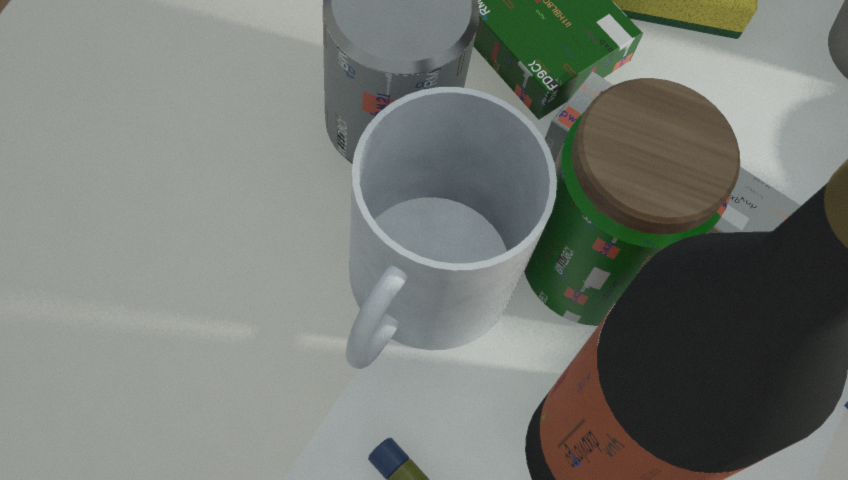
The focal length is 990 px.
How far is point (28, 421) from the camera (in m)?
0.48
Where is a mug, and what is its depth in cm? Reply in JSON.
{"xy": [443, 208], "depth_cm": 54.1}
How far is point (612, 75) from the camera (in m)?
0.59
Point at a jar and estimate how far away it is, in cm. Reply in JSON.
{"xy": [630, 192], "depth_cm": 41.1}
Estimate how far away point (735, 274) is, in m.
0.29
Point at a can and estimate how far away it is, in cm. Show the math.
Pixel: (389, 57)
Edges: (324, 82), (464, 82)
Apparent size = 464 - 324 = 140 px
Real size ~ 7.0 cm
Distance from the camera = focal length * real size / apparent size = 990 * 7.0 / 140 = 49.5 cm
